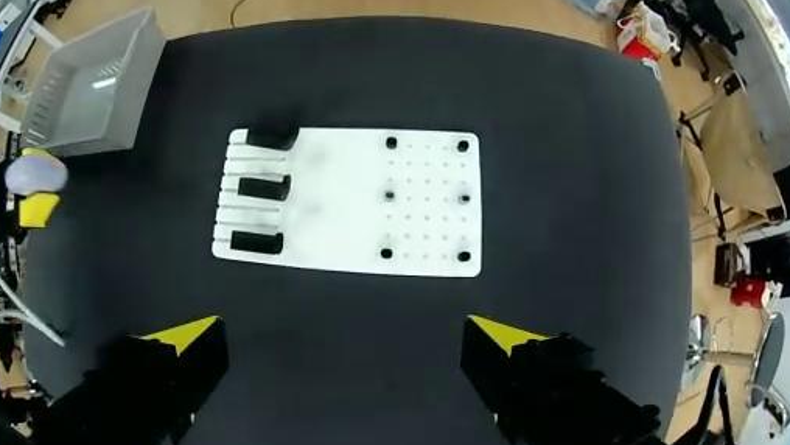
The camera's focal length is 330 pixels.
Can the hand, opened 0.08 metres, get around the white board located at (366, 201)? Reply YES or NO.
NO
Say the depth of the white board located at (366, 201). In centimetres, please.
Roughly 34.8 centimetres from the viewpoint.
